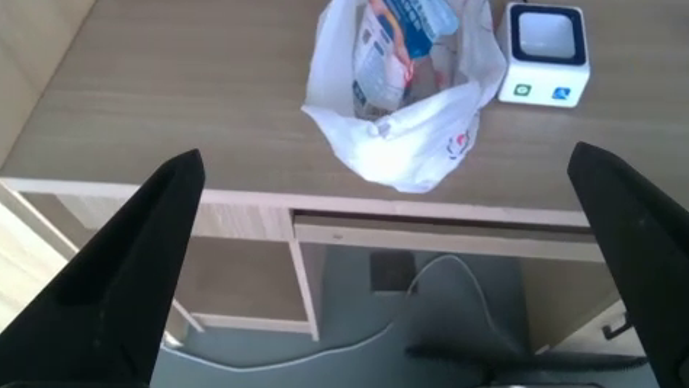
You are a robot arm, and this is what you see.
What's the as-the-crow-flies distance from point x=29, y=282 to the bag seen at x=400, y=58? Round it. Around 0.66 m
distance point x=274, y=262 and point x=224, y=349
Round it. Around 0.22 m
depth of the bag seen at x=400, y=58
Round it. Around 0.46 m
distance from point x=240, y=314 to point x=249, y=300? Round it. Around 0.03 m
